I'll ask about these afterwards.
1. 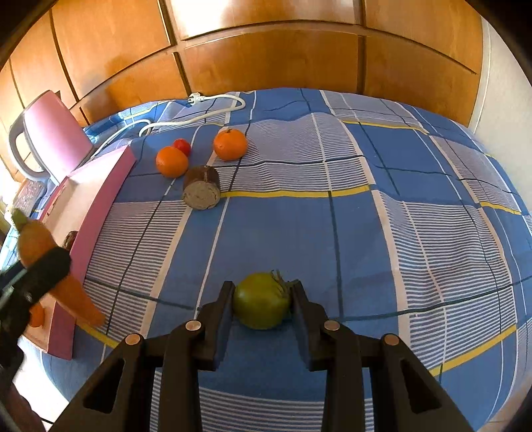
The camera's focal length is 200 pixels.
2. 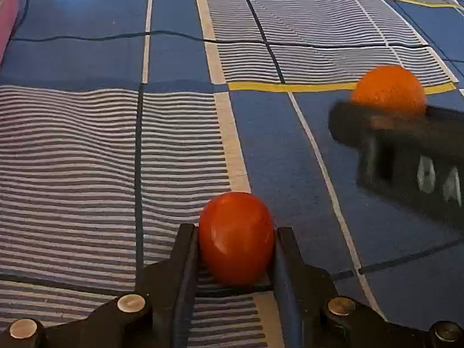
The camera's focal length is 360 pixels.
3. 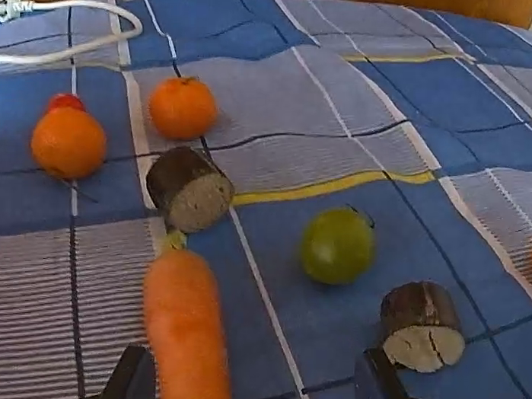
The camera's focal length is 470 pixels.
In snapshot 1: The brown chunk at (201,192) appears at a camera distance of 6in.
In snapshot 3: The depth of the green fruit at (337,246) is 7in.
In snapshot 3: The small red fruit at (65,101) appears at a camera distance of 10in.
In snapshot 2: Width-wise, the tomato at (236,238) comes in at 1in.
